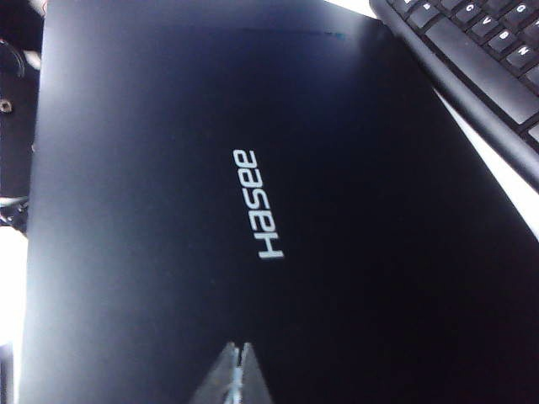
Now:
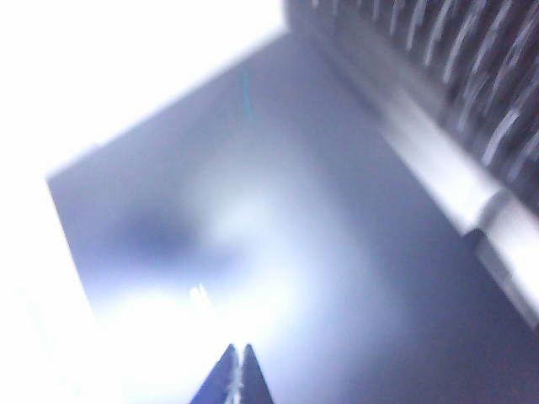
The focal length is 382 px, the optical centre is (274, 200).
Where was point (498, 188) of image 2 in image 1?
out of view
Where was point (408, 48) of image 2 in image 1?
[503, 43]
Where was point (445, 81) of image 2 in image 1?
out of view
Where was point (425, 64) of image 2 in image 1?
[521, 60]
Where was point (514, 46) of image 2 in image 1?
out of view
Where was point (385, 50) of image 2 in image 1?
[476, 45]
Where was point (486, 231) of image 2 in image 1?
out of view
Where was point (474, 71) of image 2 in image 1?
out of view
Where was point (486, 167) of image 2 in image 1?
out of view
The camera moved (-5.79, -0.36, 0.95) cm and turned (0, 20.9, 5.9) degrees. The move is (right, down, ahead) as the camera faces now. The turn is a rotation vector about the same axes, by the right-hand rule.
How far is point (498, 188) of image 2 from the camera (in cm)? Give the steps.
Same point in image 1: out of view, so can't triangulate
Depth ≈ 24.8 cm
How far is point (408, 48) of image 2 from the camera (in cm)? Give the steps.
Same point in image 1: (503, 43)
Lens distortion: small
Corrected for the turn = (503, 43) rotated by (0, -20.9, -5.9) degrees = (327, 49)
Parallax in x = 327 - 408 = -81 px
Pixels from centre = 327 - 274 = 53 px
Depth = (focal length · move right - pixels from centre · move ahead) / parallax = (382 · (-5.79) - 53 · 0.95) / (-81) = (-2211.78 - 50.35) / (-81) = -2262.13 / (-81) = 27.9 cm
